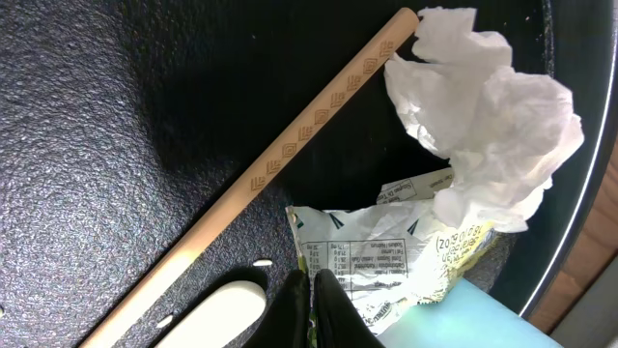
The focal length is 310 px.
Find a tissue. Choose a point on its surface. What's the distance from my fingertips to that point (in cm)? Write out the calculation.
Where the fingertips would meet: pixel (307, 285), depth ≈ 9.5 cm
Tissue: pixel (486, 114), depth ≈ 8.0 cm
Forward = object depth - fingertip depth = 8.0 - 9.5 = -1.5 cm
Right of the fingertips ≈ 4.6 cm
Down from the fingertips ≈ -4.9 cm
Distance = √(forward² + right² + down²) = √((-1.5)² + 4.6² + (-4.9)²) = 6.9 cm
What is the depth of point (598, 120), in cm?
13.5
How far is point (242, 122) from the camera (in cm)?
9.5
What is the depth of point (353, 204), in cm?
12.5
